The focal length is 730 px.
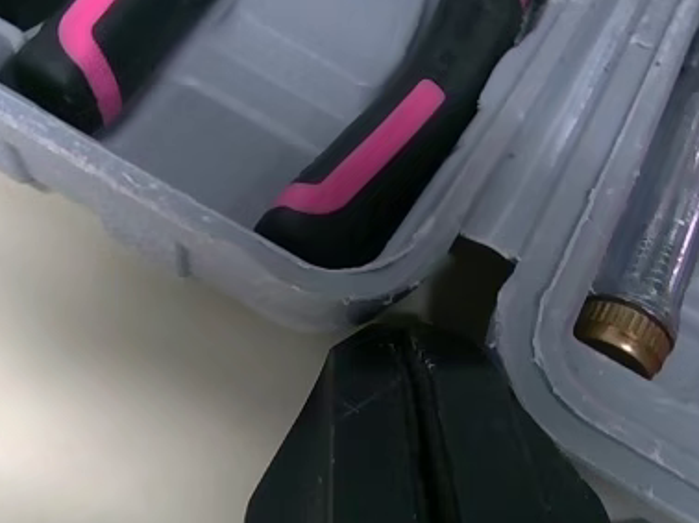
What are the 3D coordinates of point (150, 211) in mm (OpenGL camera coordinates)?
(-22, 6, -82)

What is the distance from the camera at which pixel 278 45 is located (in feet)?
0.37

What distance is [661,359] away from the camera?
0.09m

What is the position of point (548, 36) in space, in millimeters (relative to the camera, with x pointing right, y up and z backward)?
(28, 31, -102)

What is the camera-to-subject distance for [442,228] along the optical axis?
0.08m

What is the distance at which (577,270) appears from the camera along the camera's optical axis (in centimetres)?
8.4

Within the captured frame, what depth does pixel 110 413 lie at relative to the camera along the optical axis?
0.10 meters

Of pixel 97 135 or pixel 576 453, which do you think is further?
pixel 97 135

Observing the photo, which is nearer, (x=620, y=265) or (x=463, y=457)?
(x=463, y=457)

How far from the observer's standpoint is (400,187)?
0.09 meters

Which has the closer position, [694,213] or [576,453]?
[576,453]

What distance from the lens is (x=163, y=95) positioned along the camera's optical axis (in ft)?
0.35

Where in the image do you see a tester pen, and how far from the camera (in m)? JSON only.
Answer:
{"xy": [681, 209], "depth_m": 0.096}

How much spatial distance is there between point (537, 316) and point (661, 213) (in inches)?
1.10

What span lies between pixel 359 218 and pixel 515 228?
18 mm

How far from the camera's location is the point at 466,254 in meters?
0.09

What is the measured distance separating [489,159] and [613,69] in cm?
2.6
